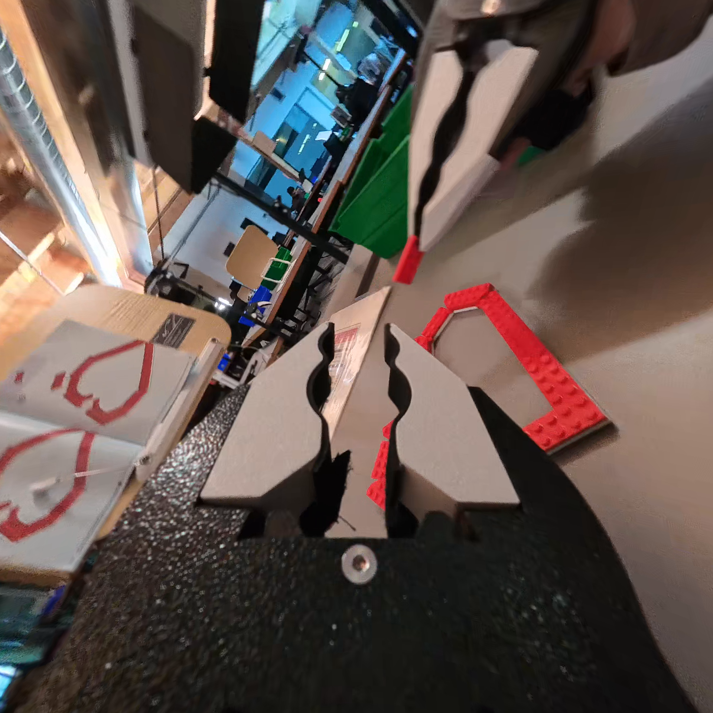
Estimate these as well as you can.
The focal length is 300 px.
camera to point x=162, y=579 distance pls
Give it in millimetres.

51 millimetres.

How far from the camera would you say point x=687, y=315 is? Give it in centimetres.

13.3 centimetres.

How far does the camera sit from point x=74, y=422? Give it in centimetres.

33.3 centimetres.

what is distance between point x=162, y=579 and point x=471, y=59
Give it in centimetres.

25.2 centimetres.

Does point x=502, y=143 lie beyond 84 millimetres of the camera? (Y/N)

Y.

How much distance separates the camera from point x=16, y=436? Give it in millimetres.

307 millimetres.

